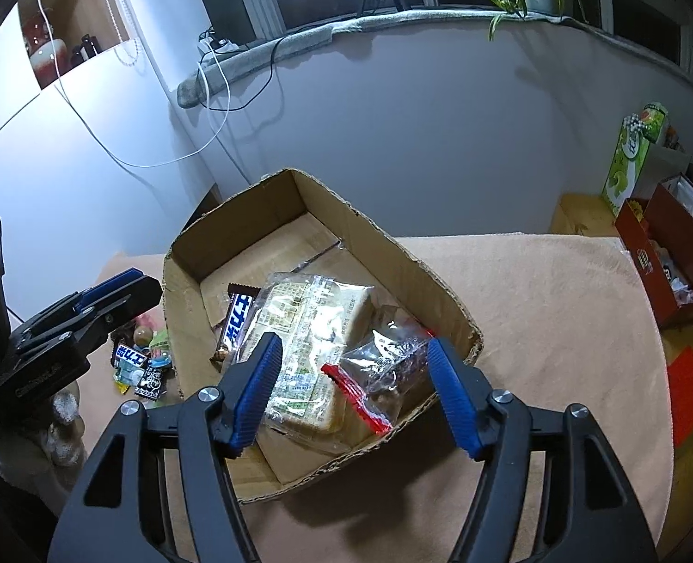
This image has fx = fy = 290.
How far does the camera sit from the surface at column 407, row 94 (cm)? 46.9
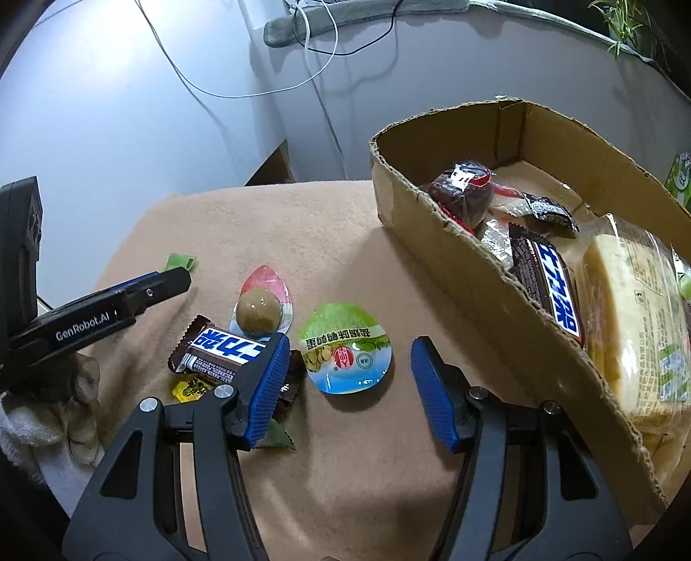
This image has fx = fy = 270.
How far does the camera sit from the surface at column 367, row 425 (cm)? 10.5
